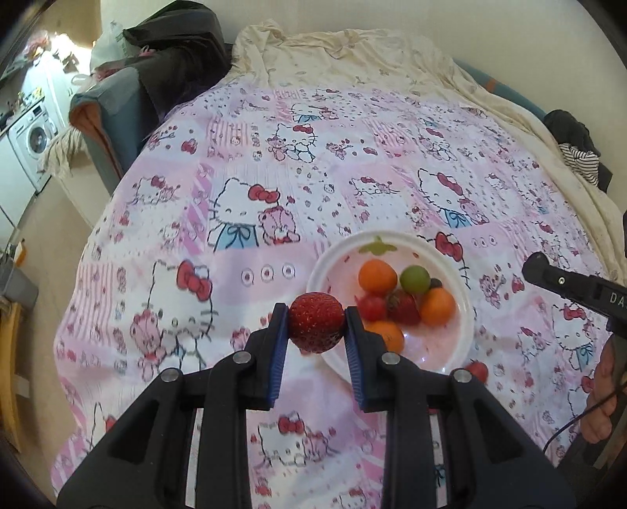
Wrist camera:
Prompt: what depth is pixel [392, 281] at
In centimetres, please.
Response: 24.5 centimetres

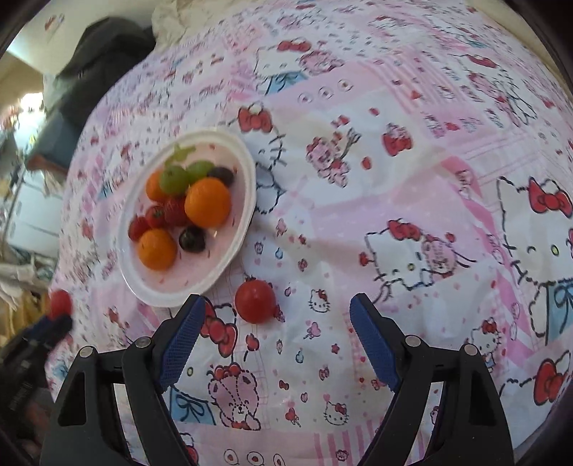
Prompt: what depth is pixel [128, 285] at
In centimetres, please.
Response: 19.4 centimetres

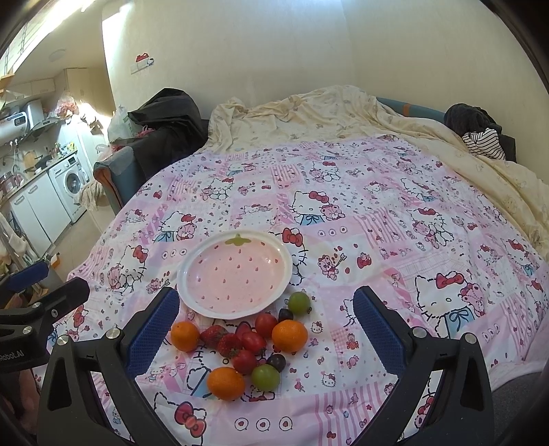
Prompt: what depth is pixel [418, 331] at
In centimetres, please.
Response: 6.2 centimetres

